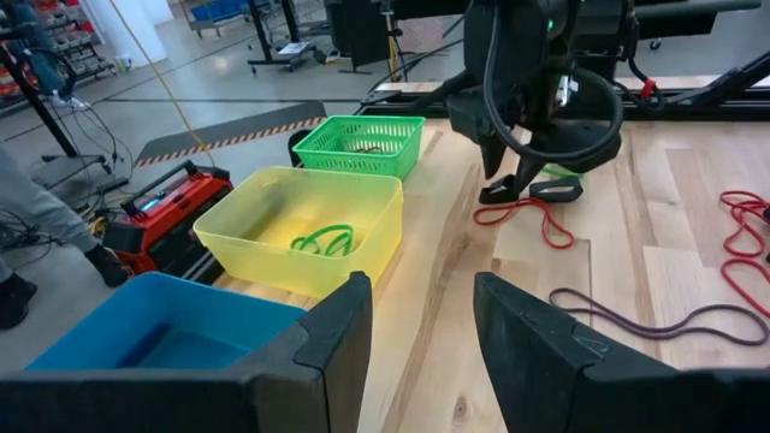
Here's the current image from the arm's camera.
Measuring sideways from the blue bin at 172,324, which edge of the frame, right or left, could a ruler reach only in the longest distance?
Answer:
right
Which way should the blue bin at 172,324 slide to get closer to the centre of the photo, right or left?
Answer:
right
